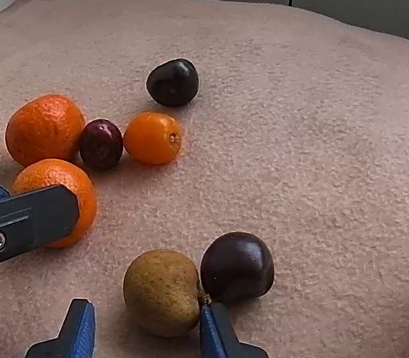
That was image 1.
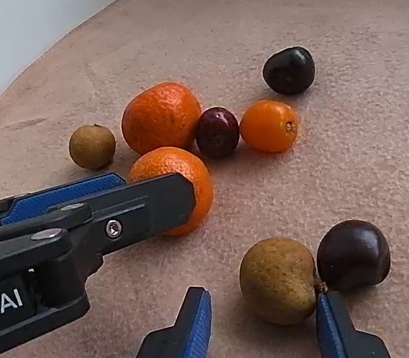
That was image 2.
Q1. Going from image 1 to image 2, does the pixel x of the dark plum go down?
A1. no

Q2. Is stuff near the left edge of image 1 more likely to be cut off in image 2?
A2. no

